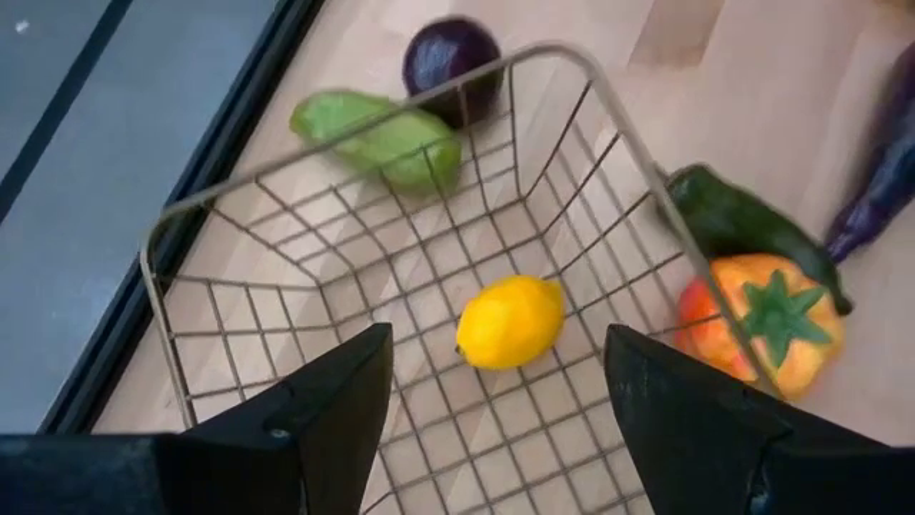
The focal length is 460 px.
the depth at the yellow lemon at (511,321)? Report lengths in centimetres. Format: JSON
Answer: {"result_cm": 26}
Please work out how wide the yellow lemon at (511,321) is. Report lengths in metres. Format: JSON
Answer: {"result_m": 0.06}
